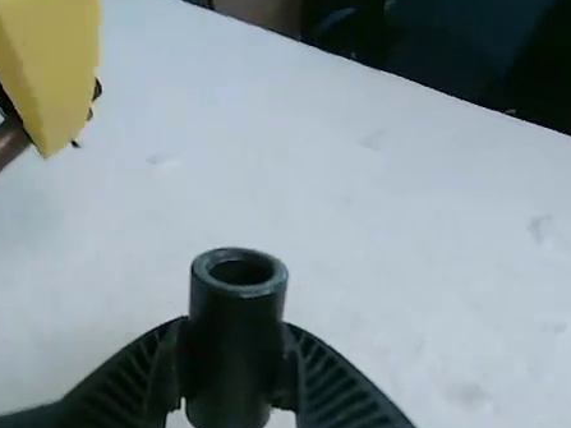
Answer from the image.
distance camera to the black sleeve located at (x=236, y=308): 4.6 inches
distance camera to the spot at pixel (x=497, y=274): 11.5 inches
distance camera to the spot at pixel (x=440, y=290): 10.9 inches
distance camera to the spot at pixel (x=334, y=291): 10.5 inches
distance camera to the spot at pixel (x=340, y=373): 4.5 inches
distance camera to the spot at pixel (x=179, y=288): 10.1 inches
